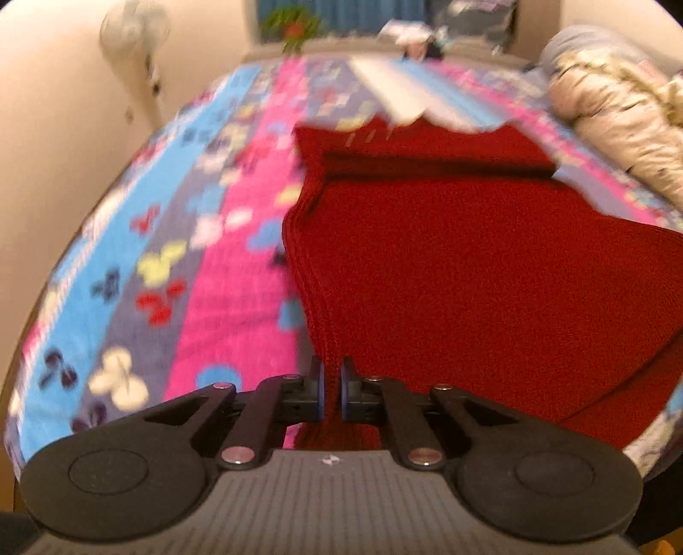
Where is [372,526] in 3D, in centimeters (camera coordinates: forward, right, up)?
(4.1, 0.6, -4.0)

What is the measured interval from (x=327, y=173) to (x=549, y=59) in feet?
3.797

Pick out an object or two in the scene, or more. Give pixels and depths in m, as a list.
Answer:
- sleeve [427,149]: 0.428 m
- sweater [469,273]: 0.293 m

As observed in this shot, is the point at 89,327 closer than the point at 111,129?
Yes

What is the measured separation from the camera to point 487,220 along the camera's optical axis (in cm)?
35.4

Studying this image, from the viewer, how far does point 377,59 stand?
124.0cm

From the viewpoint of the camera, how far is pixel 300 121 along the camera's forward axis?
0.639 m

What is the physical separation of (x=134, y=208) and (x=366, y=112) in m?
0.539

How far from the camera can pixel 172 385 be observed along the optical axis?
0.236 metres

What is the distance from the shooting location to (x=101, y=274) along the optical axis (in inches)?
13.07

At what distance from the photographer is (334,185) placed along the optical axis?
409 mm

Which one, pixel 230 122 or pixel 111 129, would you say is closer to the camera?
pixel 230 122

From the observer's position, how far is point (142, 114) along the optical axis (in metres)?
1.593

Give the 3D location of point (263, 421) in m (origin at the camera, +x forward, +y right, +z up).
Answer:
(0.073, -0.017, -0.034)

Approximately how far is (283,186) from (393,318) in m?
0.275

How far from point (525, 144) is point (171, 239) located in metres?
0.582

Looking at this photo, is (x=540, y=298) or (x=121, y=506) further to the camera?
(x=540, y=298)

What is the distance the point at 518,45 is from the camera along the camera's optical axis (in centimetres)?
149.2
